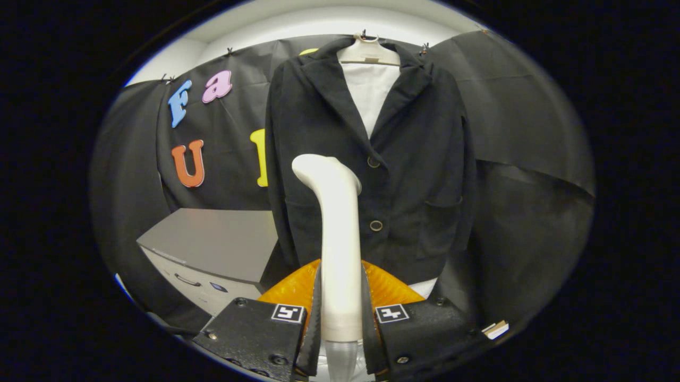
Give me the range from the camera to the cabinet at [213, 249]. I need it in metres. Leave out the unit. 0.289
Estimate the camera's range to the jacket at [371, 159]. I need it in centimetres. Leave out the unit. 25.8
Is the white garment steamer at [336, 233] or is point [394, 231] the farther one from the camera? point [394, 231]
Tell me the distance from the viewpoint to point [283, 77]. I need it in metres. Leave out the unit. 0.225
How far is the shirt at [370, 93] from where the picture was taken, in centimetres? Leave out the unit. 24.4
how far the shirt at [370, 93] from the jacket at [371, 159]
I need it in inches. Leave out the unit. 5.5
